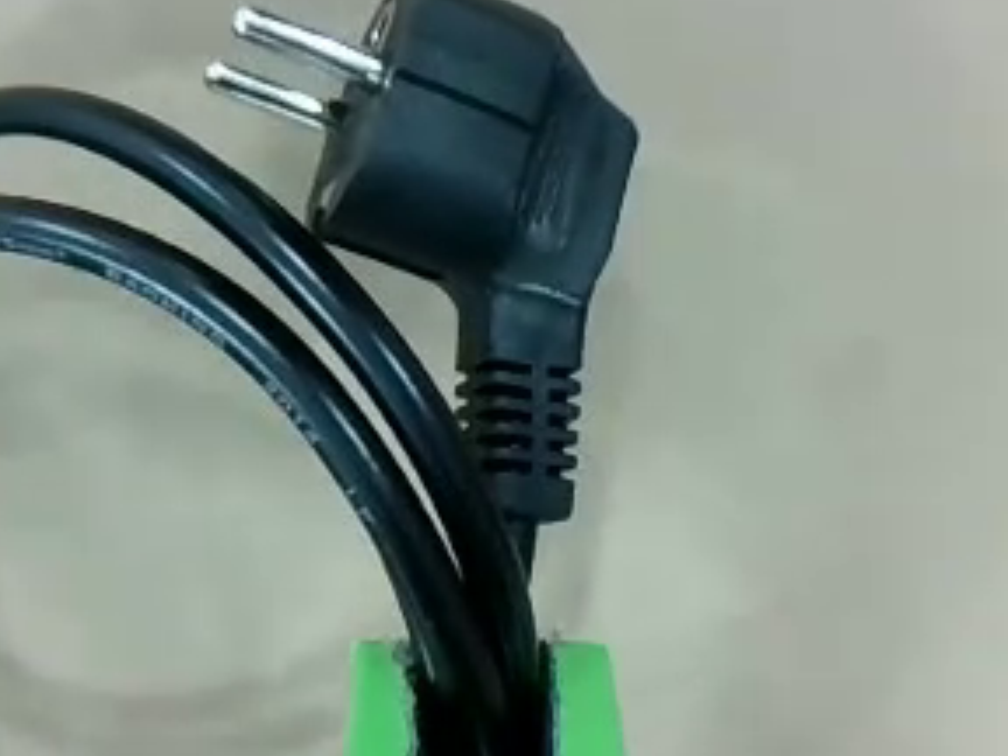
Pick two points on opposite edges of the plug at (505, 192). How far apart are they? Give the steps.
True size ≈ 3.3 cm
Edges: (395, 268), (620, 114)
Apparent size = √((620 − 395)² + (268 − 114)²) = 273 px
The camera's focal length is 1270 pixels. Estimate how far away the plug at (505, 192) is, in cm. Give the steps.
Distance from the camera = focal length × true size / apparent size = 1270 × 3.3 / 273 = 15.4 cm
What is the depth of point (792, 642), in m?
0.22
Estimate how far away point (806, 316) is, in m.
0.20
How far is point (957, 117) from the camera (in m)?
0.19
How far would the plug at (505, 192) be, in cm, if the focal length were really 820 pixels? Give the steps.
Distance from the camera = focal length × true size / apparent size = 820 × 3.3 / 273 = 9.9 cm
